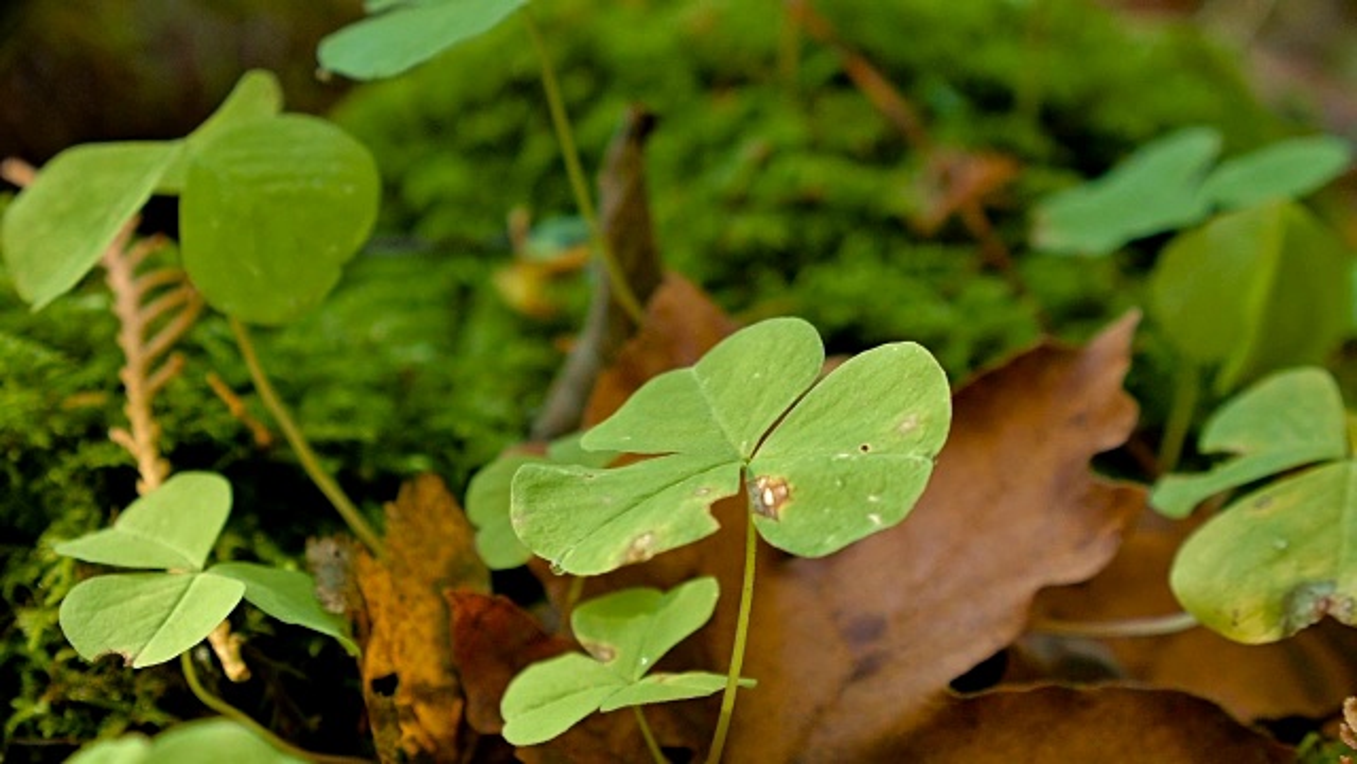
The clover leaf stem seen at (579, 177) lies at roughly 7.8 inches from the camera.
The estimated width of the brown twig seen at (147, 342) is 0.3 inches.
